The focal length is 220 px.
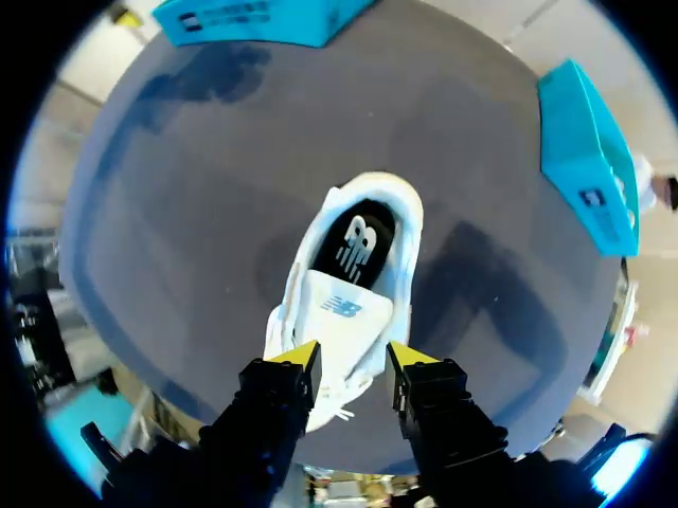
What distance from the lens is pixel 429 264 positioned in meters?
0.255

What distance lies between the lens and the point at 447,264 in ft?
0.845

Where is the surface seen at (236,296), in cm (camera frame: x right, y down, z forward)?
(-13.8, 4.3, 23.5)

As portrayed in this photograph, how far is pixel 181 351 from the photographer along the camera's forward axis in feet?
0.759

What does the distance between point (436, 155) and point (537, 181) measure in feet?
0.684

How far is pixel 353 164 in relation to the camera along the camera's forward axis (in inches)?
9.30

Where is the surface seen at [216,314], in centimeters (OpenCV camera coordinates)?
(-17.1, 6.8, 23.4)

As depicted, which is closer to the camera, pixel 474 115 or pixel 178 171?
pixel 178 171

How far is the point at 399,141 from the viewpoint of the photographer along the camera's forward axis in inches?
9.40

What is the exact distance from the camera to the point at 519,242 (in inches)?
10.57

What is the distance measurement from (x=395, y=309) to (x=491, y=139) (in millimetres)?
293

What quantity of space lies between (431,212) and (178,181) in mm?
330

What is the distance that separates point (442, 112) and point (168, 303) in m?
0.459

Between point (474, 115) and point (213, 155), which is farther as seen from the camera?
point (474, 115)

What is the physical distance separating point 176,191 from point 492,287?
450 millimetres

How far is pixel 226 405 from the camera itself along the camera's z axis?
244mm

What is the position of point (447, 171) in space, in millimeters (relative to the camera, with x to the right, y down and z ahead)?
(117, -111, 248)

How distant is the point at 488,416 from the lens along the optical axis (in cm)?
29.7

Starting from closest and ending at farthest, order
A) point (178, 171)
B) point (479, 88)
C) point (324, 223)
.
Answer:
point (324, 223) → point (178, 171) → point (479, 88)

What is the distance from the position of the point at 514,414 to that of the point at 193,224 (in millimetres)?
685

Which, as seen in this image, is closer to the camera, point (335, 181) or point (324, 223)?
point (324, 223)

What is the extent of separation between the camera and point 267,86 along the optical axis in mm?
214

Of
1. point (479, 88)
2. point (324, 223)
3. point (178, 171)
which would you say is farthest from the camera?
point (479, 88)
